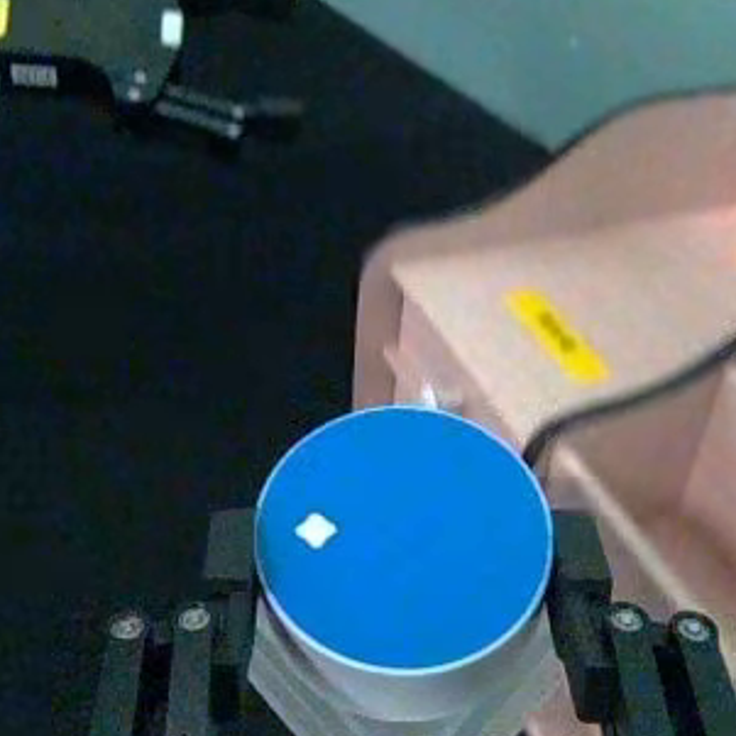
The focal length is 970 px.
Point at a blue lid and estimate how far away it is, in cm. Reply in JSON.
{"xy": [404, 529], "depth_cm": 15.0}
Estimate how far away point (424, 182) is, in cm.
59.8
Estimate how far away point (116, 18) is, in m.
0.41
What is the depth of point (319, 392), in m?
0.42
